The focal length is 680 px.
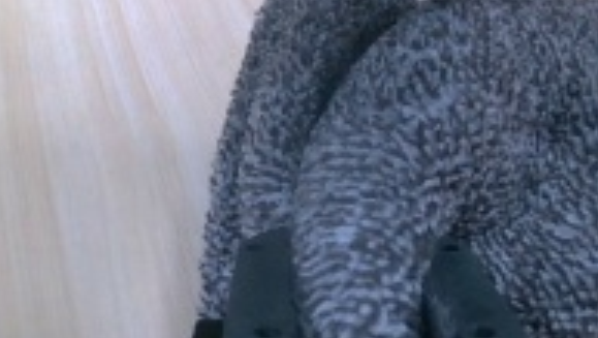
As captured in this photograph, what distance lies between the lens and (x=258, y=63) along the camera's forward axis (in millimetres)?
141

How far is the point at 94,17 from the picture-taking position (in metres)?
0.268

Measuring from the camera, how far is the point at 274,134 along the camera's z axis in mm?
123

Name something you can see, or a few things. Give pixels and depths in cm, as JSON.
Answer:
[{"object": "nubby cloth", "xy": [503, 137], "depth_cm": 10.6}]

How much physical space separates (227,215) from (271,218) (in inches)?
0.76

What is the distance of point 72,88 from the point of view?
0.241 meters

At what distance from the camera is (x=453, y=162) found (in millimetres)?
100

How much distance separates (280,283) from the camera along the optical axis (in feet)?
0.283

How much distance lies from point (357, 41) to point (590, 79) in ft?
0.143

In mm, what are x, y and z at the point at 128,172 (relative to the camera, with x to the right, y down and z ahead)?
(-53, 1, 212)

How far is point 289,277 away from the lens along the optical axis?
88 millimetres

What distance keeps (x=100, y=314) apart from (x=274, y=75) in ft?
0.289

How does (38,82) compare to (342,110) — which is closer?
(342,110)

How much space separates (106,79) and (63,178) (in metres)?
0.046

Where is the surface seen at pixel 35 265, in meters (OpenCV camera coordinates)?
(-0.075, 0.028, 0.190)

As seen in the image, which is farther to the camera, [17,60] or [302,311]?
[17,60]

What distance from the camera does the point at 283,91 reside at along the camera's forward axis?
0.418 ft
